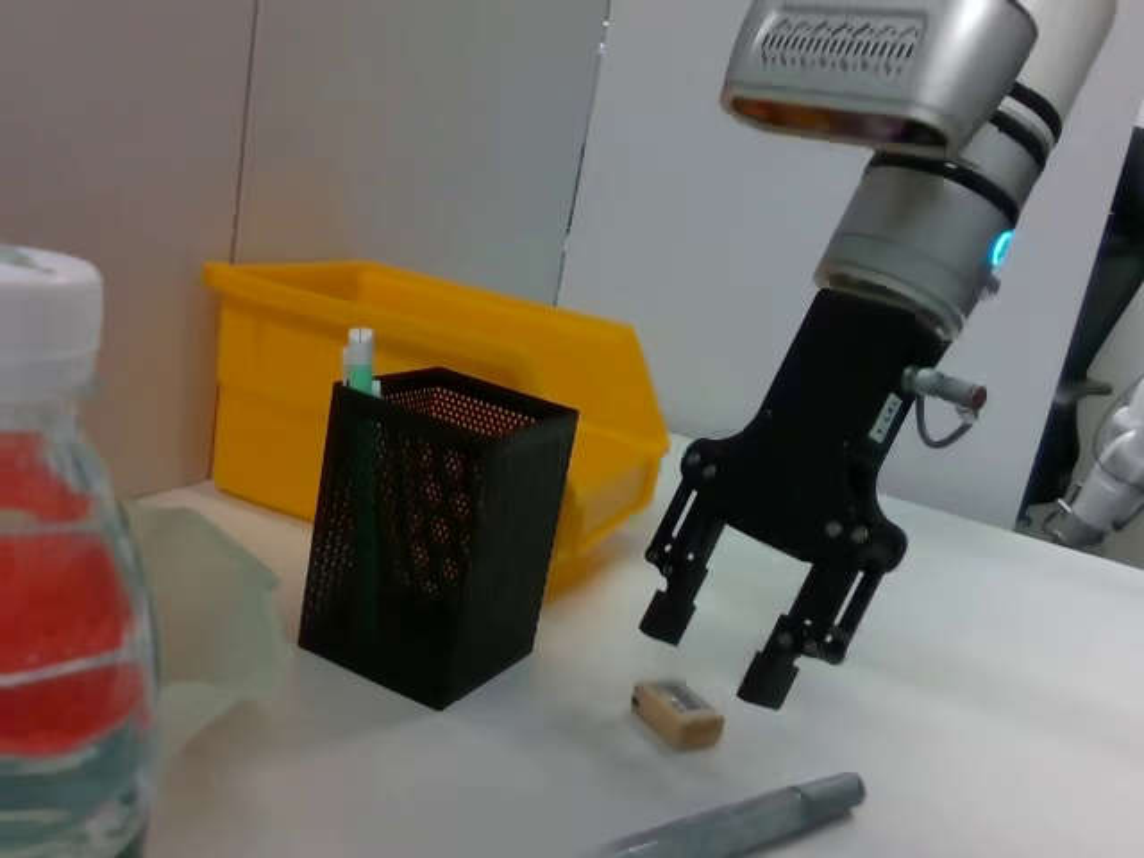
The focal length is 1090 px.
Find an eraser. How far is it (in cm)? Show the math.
Pixel: (678, 710)
Opposite edges: (639, 683), (712, 744)
Size in the image = √((712 - 639)² + (744 - 683)²) = 95 px
Real size ≈ 3.5 cm
Distance from the camera = focal length × real size / size in the image = 1090 × 3.5 / 95 = 40.2 cm
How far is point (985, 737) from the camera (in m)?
0.47
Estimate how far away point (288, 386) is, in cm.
54.6
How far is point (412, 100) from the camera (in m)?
0.68
